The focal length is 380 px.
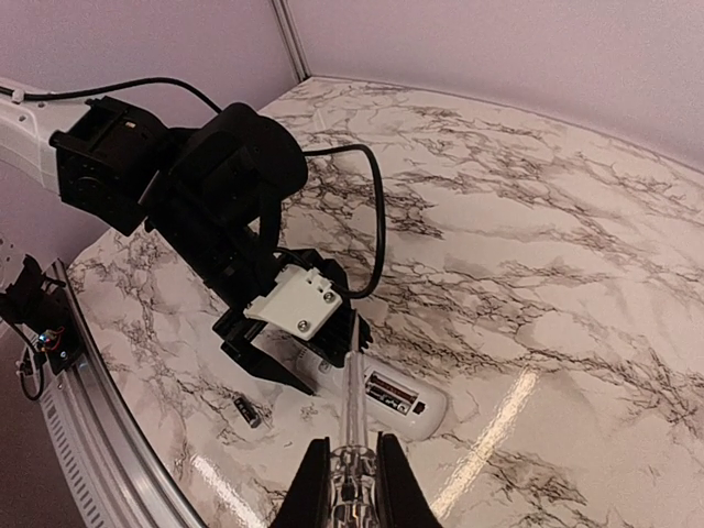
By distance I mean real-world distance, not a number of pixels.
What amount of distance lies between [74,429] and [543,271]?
57.9cm

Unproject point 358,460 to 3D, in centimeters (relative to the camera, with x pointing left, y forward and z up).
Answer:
(-0.4, 8.4, -4.9)

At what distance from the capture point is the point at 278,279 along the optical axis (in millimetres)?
283

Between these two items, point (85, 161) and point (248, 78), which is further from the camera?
point (248, 78)

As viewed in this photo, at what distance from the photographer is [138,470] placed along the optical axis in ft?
1.03

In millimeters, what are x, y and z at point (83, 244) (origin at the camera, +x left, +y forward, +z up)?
(537, 655, 35)

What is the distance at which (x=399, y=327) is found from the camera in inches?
14.16

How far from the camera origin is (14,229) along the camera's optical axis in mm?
529

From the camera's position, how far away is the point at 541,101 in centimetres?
54.4

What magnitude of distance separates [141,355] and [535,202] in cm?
51.8

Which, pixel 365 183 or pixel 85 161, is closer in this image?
pixel 85 161

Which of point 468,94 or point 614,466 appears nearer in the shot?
point 614,466

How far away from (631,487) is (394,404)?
21.8cm

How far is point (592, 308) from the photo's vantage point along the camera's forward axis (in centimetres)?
31.3

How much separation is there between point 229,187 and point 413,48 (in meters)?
0.59

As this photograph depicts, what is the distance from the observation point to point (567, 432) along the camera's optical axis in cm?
25.2

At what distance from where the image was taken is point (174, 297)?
1.523 ft

